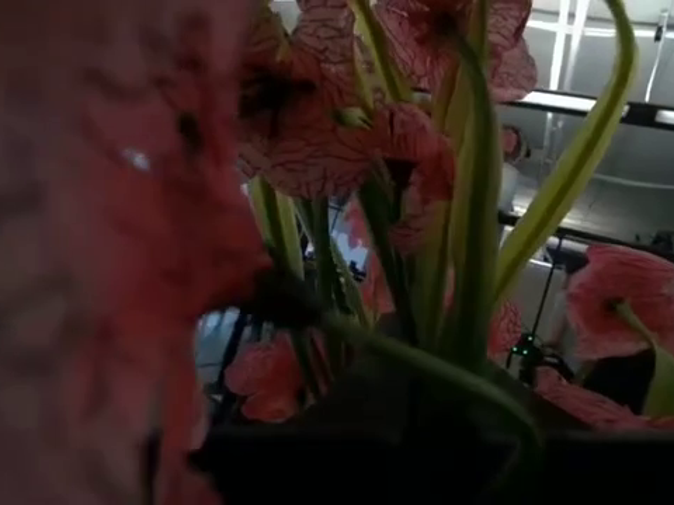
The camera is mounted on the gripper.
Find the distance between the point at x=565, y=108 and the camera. 88.7 in.
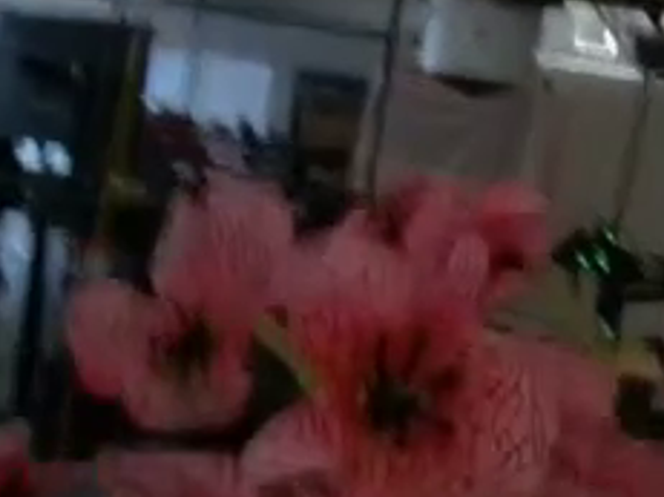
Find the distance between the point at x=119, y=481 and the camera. 3.6 in.
